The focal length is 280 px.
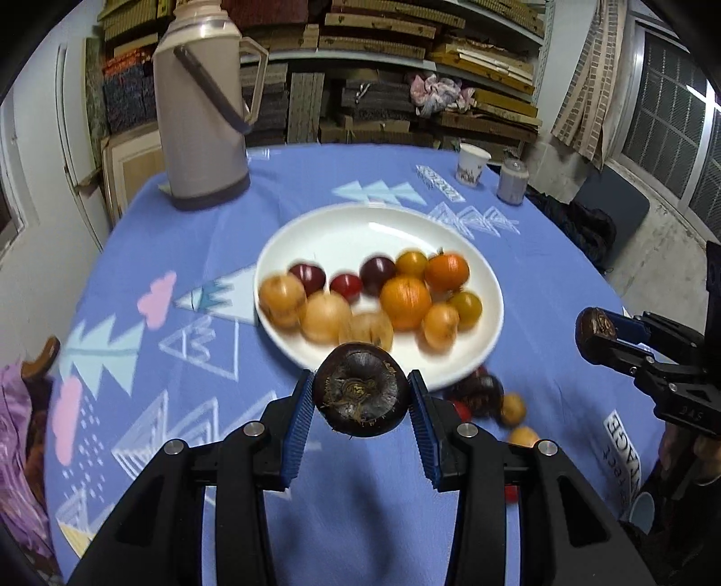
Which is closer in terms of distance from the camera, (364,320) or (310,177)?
(364,320)

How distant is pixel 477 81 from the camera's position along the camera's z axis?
1050mm

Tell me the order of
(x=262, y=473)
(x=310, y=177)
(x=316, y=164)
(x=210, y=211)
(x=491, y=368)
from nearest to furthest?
(x=262, y=473)
(x=491, y=368)
(x=210, y=211)
(x=310, y=177)
(x=316, y=164)

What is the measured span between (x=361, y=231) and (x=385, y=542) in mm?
338

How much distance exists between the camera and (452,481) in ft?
0.21

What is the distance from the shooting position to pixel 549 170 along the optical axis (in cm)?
130.1

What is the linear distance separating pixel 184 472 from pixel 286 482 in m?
0.03

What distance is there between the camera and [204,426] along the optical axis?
0.18 metres

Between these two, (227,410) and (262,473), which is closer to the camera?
(262,473)

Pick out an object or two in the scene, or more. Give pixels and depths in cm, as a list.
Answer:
- dark round fruit [361,390]: 10.6 cm
- blue tablecloth [361,180]: 49.1 cm
- white plate [361,226]: 35.3 cm

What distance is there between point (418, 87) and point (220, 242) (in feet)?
4.46

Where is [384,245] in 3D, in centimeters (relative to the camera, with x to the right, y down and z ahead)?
(2.8, -7.7, 34.3)

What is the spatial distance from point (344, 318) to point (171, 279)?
0.23 m

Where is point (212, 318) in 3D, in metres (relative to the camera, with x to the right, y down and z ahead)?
(-0.154, 0.011, 0.257)

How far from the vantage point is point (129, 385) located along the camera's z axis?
0.19 metres

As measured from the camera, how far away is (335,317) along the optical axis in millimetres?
231

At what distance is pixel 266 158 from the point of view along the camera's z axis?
526mm

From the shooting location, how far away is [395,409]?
0.10 meters
